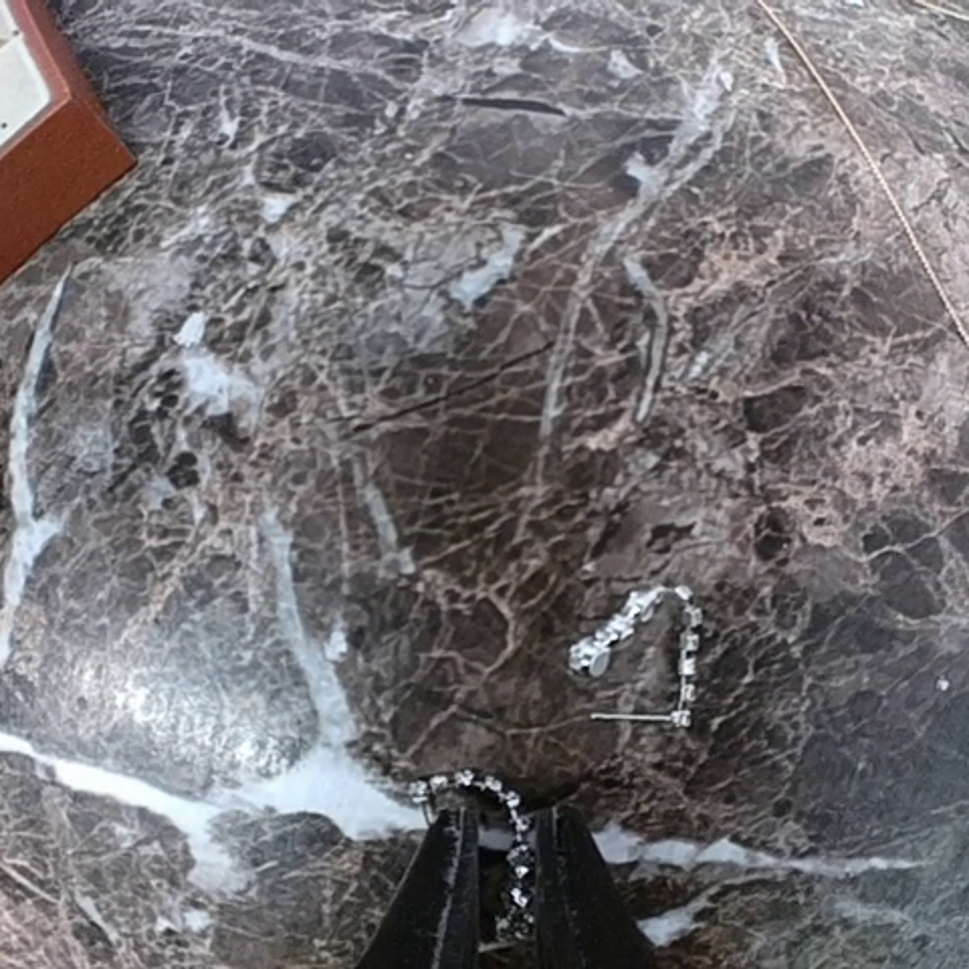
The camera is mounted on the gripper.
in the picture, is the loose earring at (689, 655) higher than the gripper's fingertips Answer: Yes.
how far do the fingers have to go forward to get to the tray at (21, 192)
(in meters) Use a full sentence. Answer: Only counting the approach direction, the tray at (21, 192) is forward of the fingertip plane by 0.039 m.
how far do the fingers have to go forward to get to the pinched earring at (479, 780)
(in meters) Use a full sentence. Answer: Only counting the approach direction, the pinched earring at (479, 780) is forward of the fingertip plane by 0.006 m.
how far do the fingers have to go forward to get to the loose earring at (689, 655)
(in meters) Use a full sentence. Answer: Only counting the approach direction, the loose earring at (689, 655) is forward of the fingertip plane by 0.015 m.
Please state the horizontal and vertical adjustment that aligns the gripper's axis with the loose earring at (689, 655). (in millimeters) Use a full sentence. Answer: Aligning the claw with the loose earring at (689, 655) in the gripper's frame takes 27 mm right and 23 mm up.
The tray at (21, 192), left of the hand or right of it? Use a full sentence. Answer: In the photo, the tray at (21, 192) is found to the left of the gripper.
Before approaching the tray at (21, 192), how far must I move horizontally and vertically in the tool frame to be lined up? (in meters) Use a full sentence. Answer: The alignment correction needed for the tray at (21, 192) in the gripper's own frame is 0.081 m left and 0.093 m up.
